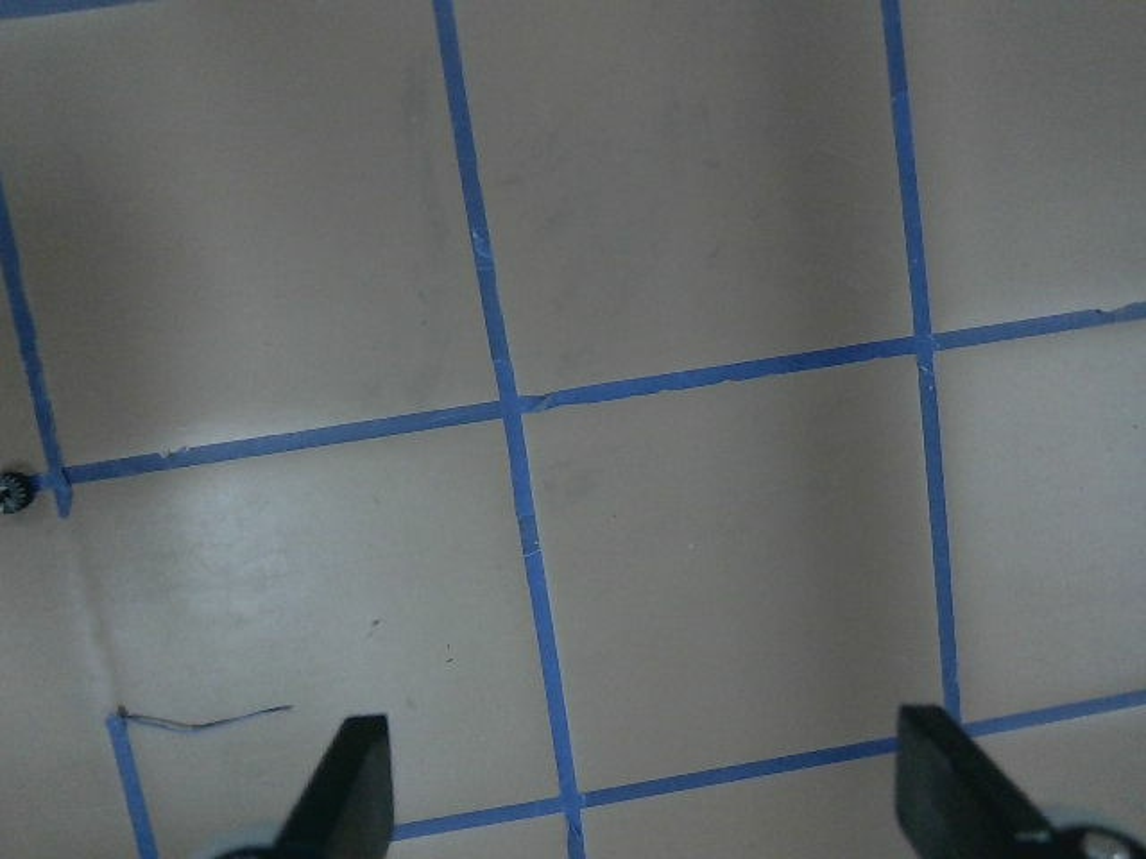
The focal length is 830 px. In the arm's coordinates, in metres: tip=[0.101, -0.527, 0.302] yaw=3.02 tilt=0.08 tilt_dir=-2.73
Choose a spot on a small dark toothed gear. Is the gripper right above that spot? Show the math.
Small dark toothed gear: pixel (18, 491)
Where the gripper would land: (560, 494)
Error right in the picture ≈ -0.292 m
Error up in the picture ≈ 0.013 m
Picture right, in the arm's axes = (cos(yaw), sin(yaw)) = (cos(3.02), sin(3.02)) = (-0.993, 0.121)
Picture up, in the arm's axes = (-sin(yaw), cos(yaw)) = (-0.121, -0.993)
Move = error right * picture right + error up * picture up = -0.292 * (-0.993, 0.121) + 0.013 * (-0.121, -0.993) = (0.288, -0.048) m
Goal = tip + move = (0.101, -0.527) + (0.288, -0.048) = (0.389, -0.575) m
Length of the move = sqrt(0.288^2 + (-0.048)^2) = 0.292 m
Lined up (within 0.02 m)? 0.292 >= 0.02, so no
